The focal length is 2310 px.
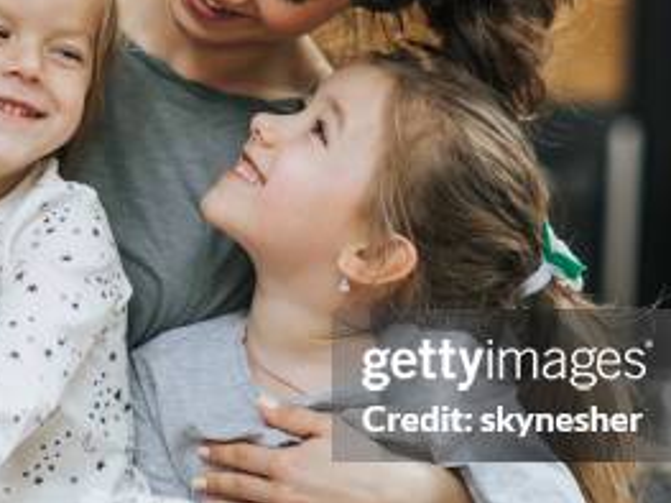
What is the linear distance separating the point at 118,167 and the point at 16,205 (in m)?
0.18

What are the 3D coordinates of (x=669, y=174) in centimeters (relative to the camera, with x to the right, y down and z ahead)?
(65, -15, 456)

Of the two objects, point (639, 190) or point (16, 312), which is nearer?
point (16, 312)

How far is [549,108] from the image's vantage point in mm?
2043

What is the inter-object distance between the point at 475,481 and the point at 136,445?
0.27 meters

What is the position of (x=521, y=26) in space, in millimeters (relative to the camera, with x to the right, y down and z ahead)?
(147, -178, 1834)

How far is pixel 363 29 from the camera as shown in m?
2.02

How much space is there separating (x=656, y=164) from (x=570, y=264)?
274 cm

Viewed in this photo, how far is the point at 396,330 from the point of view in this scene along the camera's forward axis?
176 cm

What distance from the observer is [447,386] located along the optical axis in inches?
68.1

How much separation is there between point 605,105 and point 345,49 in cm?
262

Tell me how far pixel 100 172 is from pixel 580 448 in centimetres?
45

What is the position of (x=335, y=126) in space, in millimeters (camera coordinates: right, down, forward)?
(0, -95, 1752)

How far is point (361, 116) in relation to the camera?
1746 millimetres

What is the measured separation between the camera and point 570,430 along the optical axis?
183cm

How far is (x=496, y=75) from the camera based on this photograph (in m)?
1.84

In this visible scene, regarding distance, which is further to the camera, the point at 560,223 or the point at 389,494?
the point at 560,223

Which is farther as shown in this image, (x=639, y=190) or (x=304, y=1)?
(x=639, y=190)

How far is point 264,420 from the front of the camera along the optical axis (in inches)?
68.7

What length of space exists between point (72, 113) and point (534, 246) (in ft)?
1.19

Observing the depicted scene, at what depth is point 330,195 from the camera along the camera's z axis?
172cm
